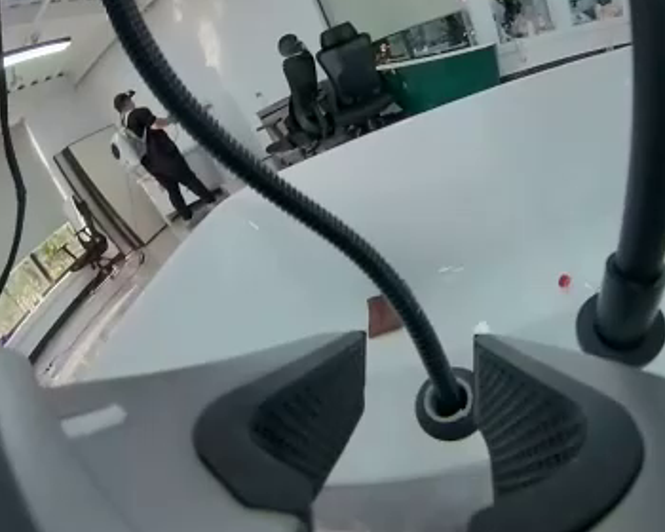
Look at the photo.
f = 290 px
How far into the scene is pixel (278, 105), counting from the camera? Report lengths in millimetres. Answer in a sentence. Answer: The depth of pixel (278, 105) is 2720 mm.
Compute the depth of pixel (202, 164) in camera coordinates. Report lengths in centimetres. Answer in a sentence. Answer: The camera sees pixel (202, 164) at a depth of 379.3 cm.
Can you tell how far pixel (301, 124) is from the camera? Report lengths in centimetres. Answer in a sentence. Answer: From where the picture was taken, pixel (301, 124) is about 215.4 cm away.
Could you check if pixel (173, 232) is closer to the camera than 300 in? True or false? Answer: true
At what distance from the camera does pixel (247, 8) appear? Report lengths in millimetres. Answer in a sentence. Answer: Pixel (247, 8) has a depth from the camera of 2548 mm.
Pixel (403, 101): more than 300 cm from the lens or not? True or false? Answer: false
